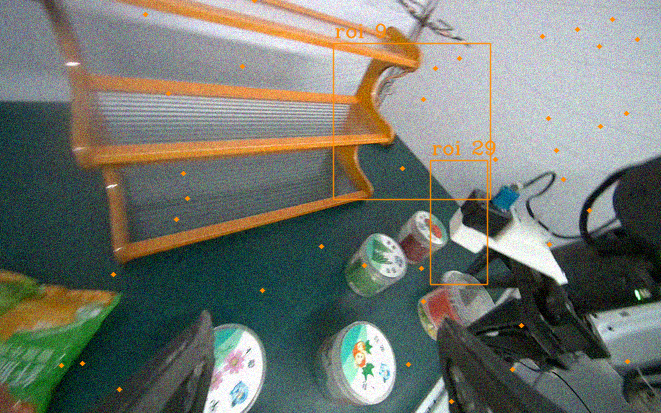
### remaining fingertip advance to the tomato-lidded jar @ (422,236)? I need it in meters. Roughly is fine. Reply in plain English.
Counting only the direction the gripper points, the tomato-lidded jar @ (422,236) is ahead of the jaw tips by 0.33 m.

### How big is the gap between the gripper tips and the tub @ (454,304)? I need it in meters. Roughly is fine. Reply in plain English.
From the end effector fingertips to the tub @ (454,304) it is 0.23 m.

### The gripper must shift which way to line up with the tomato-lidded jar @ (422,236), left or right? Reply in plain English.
To line up with the tomato-lidded jar @ (422,236), the gripper must shift right.

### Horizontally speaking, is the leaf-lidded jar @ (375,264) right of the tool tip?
Yes

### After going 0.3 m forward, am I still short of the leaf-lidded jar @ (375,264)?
No

